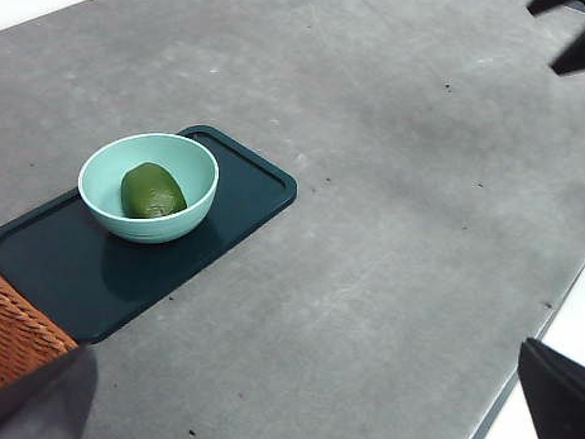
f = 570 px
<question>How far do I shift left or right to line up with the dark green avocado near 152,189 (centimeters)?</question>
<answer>14.8 left</answer>
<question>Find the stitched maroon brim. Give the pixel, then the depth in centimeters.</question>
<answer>no stitched maroon brim visible</answer>
